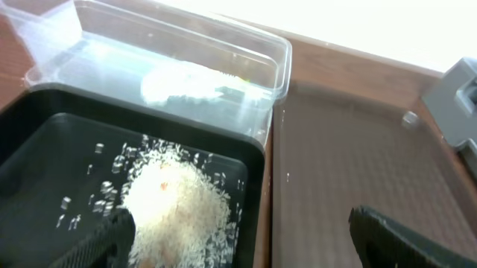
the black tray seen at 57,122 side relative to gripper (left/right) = left
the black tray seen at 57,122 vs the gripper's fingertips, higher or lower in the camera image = higher
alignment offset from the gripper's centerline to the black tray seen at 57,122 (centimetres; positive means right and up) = -22.0, -4.1
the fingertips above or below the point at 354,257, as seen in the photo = above
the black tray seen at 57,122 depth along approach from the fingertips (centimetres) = 19.3
